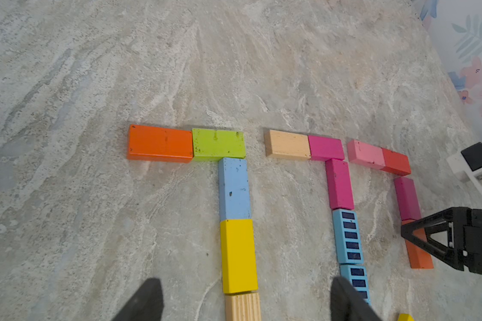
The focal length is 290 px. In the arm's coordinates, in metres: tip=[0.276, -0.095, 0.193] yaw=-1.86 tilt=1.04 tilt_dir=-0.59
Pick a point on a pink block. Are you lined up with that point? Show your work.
Pink block: pixel (341, 196)
Where the gripper would land if lowered straight down: (144, 291)
Error right in the image ≈ 0.223 m
Error up in the image ≈ 0.101 m
Image right, in the arm's axes = (cos(yaw), sin(yaw)) = (cos(-1.86), sin(-1.86)) = (-0.285, -0.958)
Image up, in the arm's axes = (-sin(yaw), cos(yaw)) = (0.958, -0.285)
Move = error right * image right + error up * image up = 0.223 * (-0.285, -0.958) + 0.101 * (0.958, -0.285) = (0.033, -0.242) m
Goal = tip + move = (0.276, -0.095) + (0.033, -0.242) = (0.309, -0.337) m
Distance to move = sqrt(0.033^2 + (-0.242)^2) = 0.244 m
Lined up (within 0.02 m)? 0.244 >= 0.02, so no
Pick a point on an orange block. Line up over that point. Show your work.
Orange block: pixel (158, 144)
Where the gripper would land if lowered straight down: (144, 291)
Error right in the image ≈ -0.010 m, after correcting for the viewing angle (in raw pixels, the point is right of the landing spot)
Error up in the image ≈ 0.118 m
Image right, in the arm's axes = (cos(yaw), sin(yaw)) = (cos(-1.86), sin(-1.86)) = (-0.285, -0.958)
Image up, in the arm's axes = (-sin(yaw), cos(yaw)) = (0.958, -0.285)
Move = error right * image right + error up * image up = -0.010 * (-0.285, -0.958) + 0.118 * (0.958, -0.285) = (0.116, -0.024) m
Goal = tip + move = (0.276, -0.095) + (0.116, -0.024) = (0.392, -0.119) m
Distance to move = sqrt(0.116^2 + (-0.024)^2) = 0.118 m
Lined up already (within 0.02 m)? 0.118 >= 0.02, so no
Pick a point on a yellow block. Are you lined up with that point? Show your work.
Yellow block: pixel (235, 228)
Where the gripper would land if lowered straight down: (144, 291)
Error right in the image ≈ 0.074 m
Error up in the image ≈ 0.051 m
Image right, in the arm's axes = (cos(yaw), sin(yaw)) = (cos(-1.86), sin(-1.86)) = (-0.285, -0.958)
Image up, in the arm's axes = (-sin(yaw), cos(yaw)) = (0.958, -0.285)
Move = error right * image right + error up * image up = 0.074 * (-0.285, -0.958) + 0.051 * (0.958, -0.285) = (0.028, -0.085) m
Goal = tip + move = (0.276, -0.095) + (0.028, -0.085) = (0.304, -0.180) m
Distance to move = sqrt(0.028^2 + (-0.085)^2) = 0.089 m
Lined up (within 0.02 m)? 0.089 >= 0.02, so no
